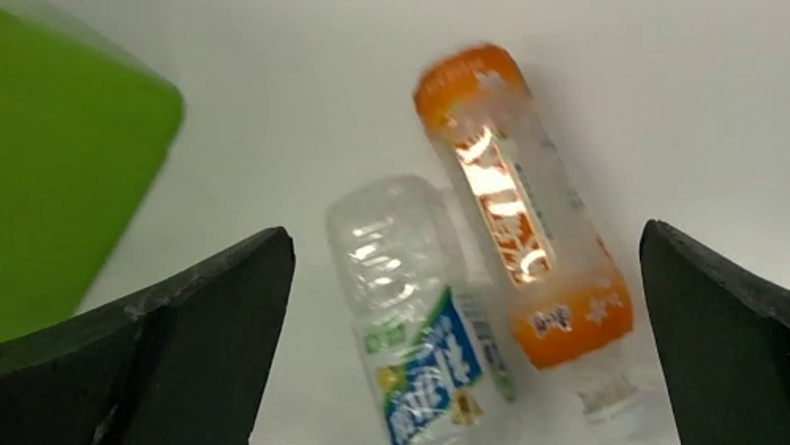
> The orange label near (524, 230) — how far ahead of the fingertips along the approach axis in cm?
9.6
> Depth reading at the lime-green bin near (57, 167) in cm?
37.8
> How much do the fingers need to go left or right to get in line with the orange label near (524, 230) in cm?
2.5 right
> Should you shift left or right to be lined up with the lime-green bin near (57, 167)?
left
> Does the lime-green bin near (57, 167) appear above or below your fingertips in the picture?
above
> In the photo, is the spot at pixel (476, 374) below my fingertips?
yes
